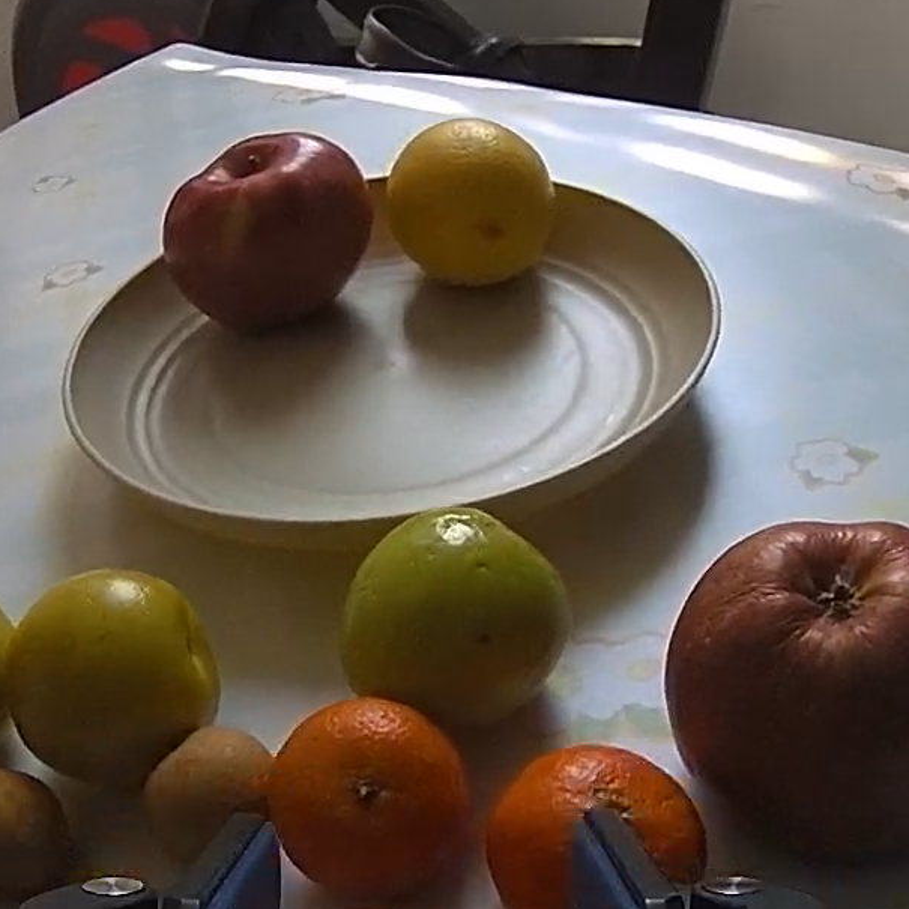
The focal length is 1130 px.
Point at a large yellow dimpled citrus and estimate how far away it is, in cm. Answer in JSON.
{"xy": [472, 190], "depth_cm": 34.4}
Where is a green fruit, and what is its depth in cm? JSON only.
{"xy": [456, 616], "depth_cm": 22.0}
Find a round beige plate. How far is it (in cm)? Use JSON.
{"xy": [421, 394], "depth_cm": 33.4}
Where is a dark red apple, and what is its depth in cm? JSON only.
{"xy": [831, 685], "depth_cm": 18.0}
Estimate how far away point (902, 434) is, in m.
0.303
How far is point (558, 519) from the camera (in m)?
0.294
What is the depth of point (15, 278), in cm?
44.5
